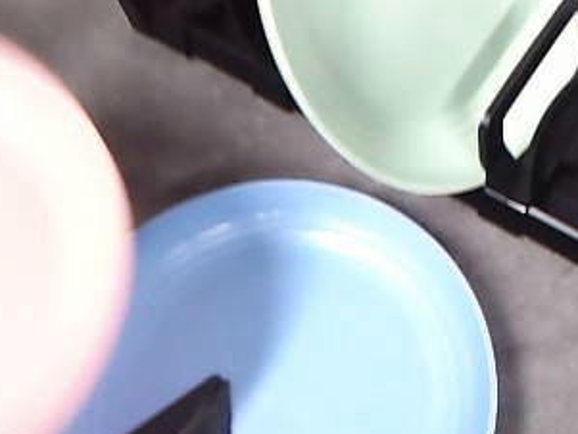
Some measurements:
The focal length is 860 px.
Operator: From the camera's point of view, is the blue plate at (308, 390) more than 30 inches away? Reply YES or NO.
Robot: NO.
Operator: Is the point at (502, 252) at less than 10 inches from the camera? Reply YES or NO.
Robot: NO.
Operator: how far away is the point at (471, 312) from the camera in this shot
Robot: 14.8 inches.
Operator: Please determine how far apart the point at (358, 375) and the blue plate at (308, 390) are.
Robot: 0.9 inches.
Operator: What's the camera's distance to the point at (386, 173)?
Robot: 14.5 inches.
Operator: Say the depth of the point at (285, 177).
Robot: 17.7 inches.
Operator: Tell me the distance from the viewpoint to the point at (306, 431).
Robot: 15.3 inches.
